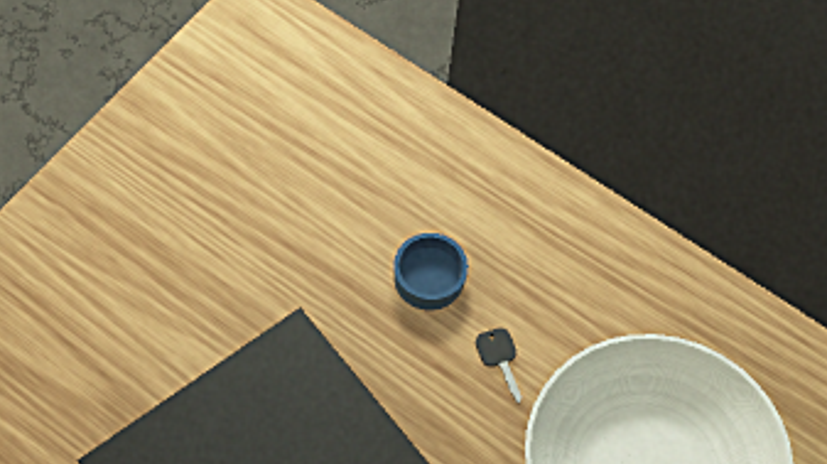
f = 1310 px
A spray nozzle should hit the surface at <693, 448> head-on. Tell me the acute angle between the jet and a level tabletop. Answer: approximately 88 deg
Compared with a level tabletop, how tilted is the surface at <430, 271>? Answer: approximately 0 deg
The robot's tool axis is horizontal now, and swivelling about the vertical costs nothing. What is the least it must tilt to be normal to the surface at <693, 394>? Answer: approximately 52 deg
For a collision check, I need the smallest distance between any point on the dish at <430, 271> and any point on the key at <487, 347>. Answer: approximately 3.0 centimeters
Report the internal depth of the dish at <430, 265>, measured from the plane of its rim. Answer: approximately 1.5 centimeters
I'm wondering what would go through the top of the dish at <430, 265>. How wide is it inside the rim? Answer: approximately 4.3 centimeters
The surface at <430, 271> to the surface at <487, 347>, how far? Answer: approximately 6.7 centimeters
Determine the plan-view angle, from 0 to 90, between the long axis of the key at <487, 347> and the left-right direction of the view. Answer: approximately 70 deg
